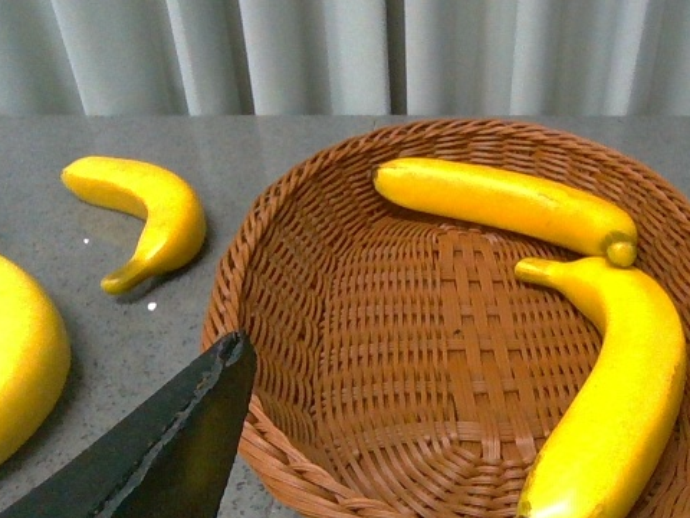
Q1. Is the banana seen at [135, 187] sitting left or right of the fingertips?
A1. Left

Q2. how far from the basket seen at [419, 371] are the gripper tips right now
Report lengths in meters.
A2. 0.202 m

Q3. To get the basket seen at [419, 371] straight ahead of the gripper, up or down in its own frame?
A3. Down

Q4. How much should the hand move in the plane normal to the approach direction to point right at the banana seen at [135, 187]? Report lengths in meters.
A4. Left by 0.220 m and down by 0.124 m

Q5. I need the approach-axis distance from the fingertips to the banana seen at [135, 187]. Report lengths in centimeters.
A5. 29.6 cm

